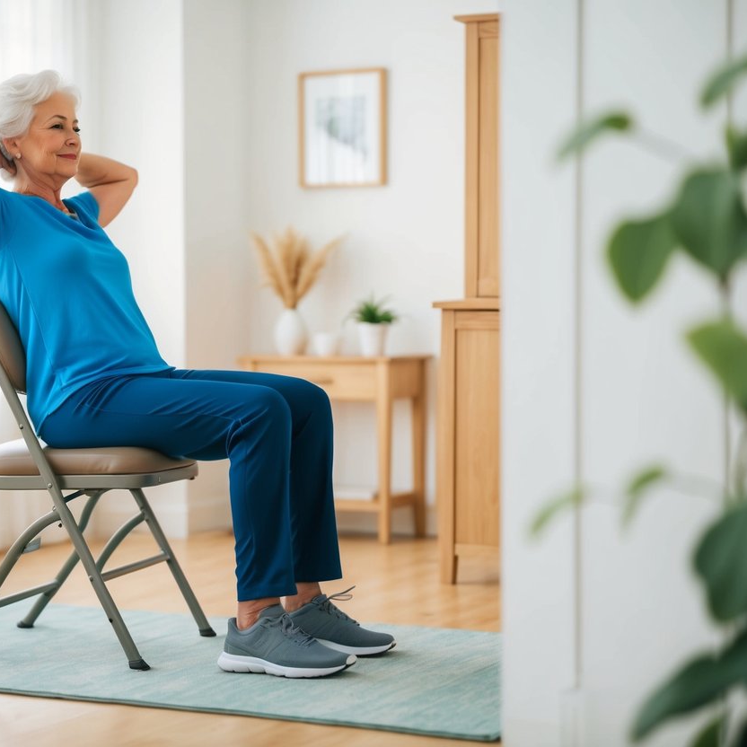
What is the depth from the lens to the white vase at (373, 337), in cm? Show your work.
Edge pixels: (373, 323), (373, 357)
Actual span across the view: about 12.2 cm
Apparent span = 357 - 323 = 34 px
Focal length: about 1290 px
Depth = focal length * actual span / apparent span = 1290 * 12.2 / 34 = 462.9 cm
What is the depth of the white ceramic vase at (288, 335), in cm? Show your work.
Edge pixels: (290, 309), (290, 356)
Actual span across the view: about 17.5 cm
Apparent span = 356 - 309 = 47 px
Depth = focal length * actual span / apparent span = 1290 * 17.5 / 47 = 480.3 cm
